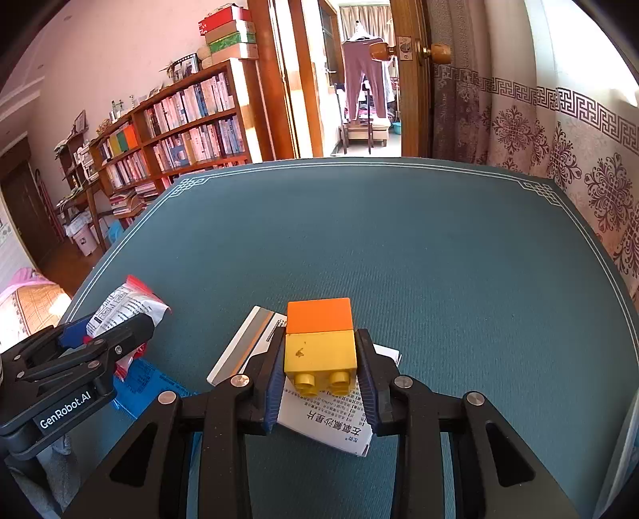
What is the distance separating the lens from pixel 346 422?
0.346ft

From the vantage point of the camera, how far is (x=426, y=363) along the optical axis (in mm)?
140

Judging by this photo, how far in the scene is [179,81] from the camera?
2.804 ft

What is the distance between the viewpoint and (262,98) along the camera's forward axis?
3.446 feet

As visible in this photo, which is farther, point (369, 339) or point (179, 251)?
point (179, 251)

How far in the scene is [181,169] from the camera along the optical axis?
1235 millimetres

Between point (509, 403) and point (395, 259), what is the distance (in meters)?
0.15

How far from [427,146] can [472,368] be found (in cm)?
70.8

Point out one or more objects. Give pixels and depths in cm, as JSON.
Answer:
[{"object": "yellow-and-orange toy block", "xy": [320, 339], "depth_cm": 10.7}, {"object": "white medicine box", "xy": [320, 415], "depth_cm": 11.0}]

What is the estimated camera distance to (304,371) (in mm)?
98

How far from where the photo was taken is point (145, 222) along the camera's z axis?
347 millimetres

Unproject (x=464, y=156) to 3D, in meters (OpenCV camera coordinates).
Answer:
(0.472, -0.373, 0.636)

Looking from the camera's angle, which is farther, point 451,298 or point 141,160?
point 141,160

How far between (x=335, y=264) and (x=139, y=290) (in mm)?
163

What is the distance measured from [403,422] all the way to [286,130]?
1.39 m

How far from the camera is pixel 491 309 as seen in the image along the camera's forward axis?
15.5 cm

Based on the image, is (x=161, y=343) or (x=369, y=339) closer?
(x=369, y=339)

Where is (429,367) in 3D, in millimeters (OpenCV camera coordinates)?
(70, 62, 137)
